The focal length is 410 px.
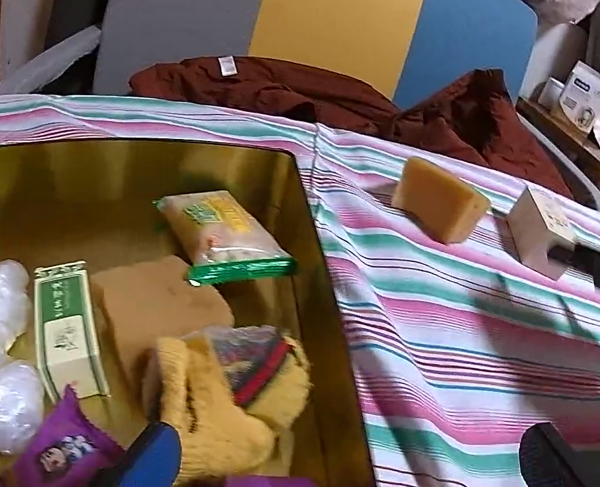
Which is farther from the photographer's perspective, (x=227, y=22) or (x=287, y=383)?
(x=227, y=22)

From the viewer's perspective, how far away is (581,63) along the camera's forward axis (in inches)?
41.66

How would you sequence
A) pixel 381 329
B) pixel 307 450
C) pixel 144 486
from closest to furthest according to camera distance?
pixel 144 486
pixel 307 450
pixel 381 329

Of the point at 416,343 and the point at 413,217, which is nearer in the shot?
the point at 416,343

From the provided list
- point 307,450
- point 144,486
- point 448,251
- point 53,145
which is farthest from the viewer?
point 448,251

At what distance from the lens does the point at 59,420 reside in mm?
127

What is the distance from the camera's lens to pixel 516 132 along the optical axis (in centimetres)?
81.6

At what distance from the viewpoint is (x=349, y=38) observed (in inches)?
35.47

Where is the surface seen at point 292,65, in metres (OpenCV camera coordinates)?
(-0.027, -0.423, 0.901)

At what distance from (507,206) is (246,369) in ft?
1.461

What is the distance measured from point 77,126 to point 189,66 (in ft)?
1.804

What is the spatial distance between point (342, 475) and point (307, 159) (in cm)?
30.8

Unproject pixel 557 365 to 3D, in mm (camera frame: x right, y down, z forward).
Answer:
(201, 91, 262)

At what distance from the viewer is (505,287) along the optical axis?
32.6 centimetres

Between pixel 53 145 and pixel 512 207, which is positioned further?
pixel 512 207

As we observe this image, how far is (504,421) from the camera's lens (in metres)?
0.209

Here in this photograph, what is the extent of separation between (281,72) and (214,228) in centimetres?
76.1

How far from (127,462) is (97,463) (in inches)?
2.06

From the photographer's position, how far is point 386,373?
8.31 inches

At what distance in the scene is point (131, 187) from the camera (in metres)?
0.295

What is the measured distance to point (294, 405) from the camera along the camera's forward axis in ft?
0.466

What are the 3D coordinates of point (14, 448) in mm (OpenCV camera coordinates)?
(-124, 78, 123)

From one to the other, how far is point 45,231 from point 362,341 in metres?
0.237
